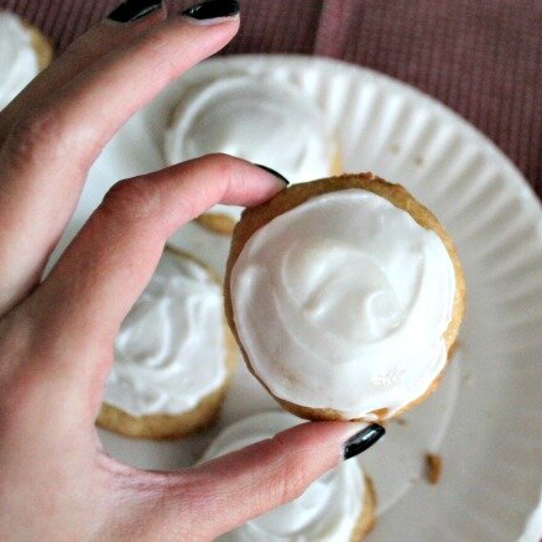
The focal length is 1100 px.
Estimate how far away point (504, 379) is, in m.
0.32
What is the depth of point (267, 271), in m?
0.23
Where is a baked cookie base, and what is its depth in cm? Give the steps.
Location: (323, 188)
Edge pixels: (301, 183), (412, 406)
Size in pixels = √((412 - 301)² + (406 - 183)²) = 249 px
Actual size ≈ 5.6 cm
Depth = focal length · actual size / size in pixels = 1100 · 5.6 / 249 = 24.7 cm
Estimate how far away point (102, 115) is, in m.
0.23
